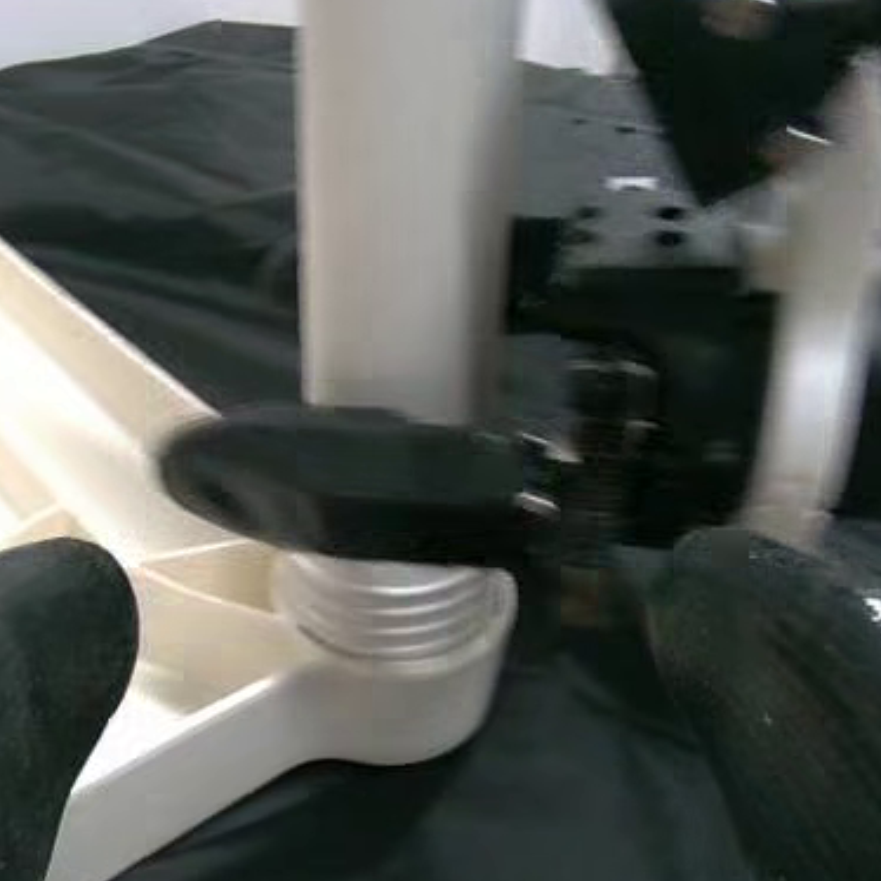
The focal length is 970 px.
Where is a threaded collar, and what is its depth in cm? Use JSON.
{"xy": [392, 606], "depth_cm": 17.7}
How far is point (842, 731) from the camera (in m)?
0.07
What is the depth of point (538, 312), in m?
0.17
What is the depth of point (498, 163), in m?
0.15
